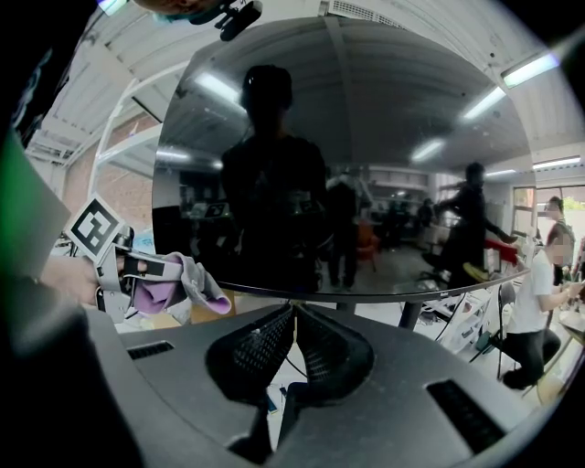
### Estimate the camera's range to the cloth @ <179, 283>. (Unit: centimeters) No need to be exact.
Depth: 18 cm.

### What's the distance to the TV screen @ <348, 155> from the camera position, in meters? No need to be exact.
It's about 0.16 m away.

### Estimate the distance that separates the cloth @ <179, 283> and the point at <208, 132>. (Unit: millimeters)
~263 mm

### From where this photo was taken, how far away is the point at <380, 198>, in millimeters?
The depth is 166 mm.

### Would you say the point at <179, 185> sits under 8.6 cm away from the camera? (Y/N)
N

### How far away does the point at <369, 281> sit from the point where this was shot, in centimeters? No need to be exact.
18 cm, roughly.

